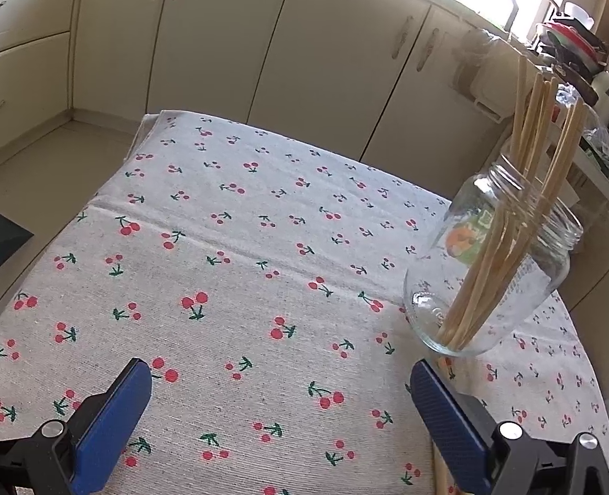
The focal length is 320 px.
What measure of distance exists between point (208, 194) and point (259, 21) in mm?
801

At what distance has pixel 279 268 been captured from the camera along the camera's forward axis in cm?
19.7

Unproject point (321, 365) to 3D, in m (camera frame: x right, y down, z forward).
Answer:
(0.009, 0.060, 0.157)

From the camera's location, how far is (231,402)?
12.6cm

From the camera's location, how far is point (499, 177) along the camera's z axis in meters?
0.15

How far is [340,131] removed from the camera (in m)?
0.93

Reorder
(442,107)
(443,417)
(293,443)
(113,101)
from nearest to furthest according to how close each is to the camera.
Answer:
(443,417) → (293,443) → (442,107) → (113,101)

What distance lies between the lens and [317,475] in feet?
0.37

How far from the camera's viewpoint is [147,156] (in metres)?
0.23

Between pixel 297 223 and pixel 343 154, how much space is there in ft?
2.63

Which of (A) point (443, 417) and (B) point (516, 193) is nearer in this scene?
(A) point (443, 417)

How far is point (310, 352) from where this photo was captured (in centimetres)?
16.1

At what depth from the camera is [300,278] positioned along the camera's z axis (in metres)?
0.20

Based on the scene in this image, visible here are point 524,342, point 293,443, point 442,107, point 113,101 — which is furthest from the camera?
point 113,101

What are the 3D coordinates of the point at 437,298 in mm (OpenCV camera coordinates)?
(83, 30, 188)

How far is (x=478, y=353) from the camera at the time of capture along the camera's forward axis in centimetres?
19.3

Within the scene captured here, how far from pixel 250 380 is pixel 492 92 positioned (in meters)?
0.86

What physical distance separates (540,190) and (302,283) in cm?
15.5

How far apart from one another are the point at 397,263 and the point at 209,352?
0.533 feet

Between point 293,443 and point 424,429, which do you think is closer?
point 293,443

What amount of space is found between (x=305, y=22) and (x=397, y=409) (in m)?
0.92

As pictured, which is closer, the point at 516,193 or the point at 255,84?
the point at 516,193

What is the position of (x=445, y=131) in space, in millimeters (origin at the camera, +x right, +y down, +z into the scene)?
(423, -350, 859)
